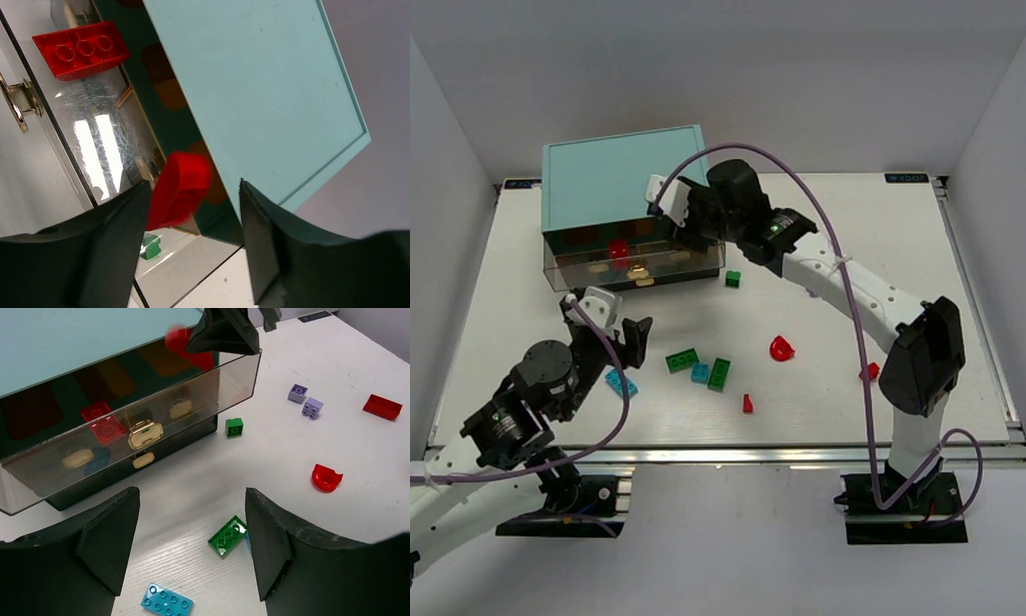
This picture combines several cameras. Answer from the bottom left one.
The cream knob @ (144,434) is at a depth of 265 mm.
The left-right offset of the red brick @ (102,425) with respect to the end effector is 89 mm left.
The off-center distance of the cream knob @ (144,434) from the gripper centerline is 54 mm left.
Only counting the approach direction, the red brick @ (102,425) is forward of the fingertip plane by 100 mm.
